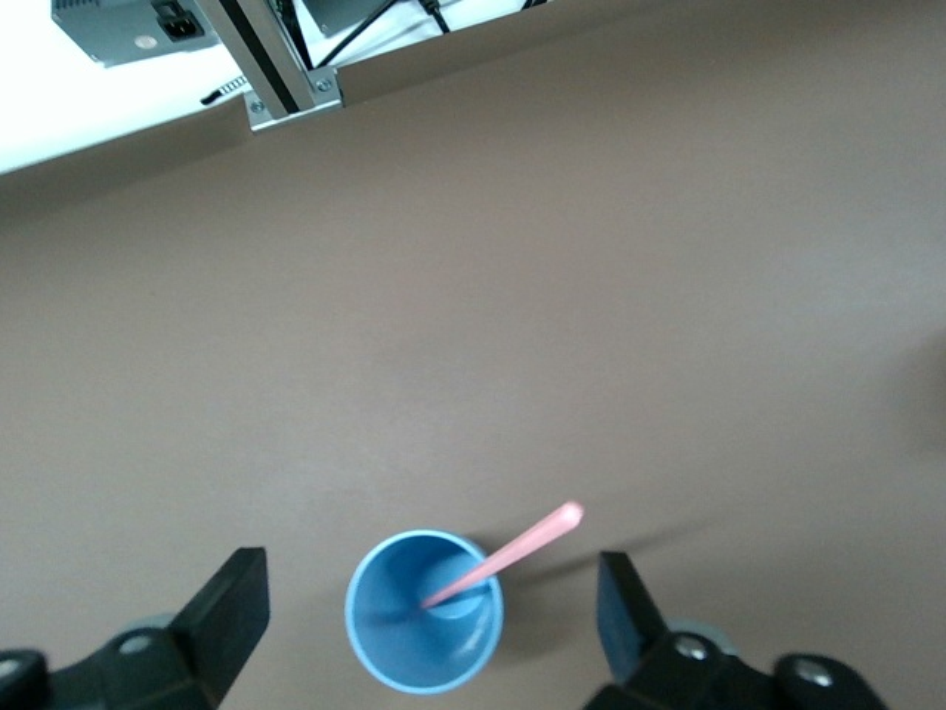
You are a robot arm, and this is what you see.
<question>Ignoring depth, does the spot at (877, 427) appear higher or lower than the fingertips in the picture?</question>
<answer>higher</answer>
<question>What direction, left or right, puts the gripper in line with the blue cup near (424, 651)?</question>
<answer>left</answer>
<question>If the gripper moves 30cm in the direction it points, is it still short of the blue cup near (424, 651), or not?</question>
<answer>no</answer>
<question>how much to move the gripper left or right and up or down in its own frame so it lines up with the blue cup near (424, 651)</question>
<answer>1.8cm left, 13.0cm down</answer>
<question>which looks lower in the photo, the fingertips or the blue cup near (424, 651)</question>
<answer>the blue cup near (424, 651)</answer>
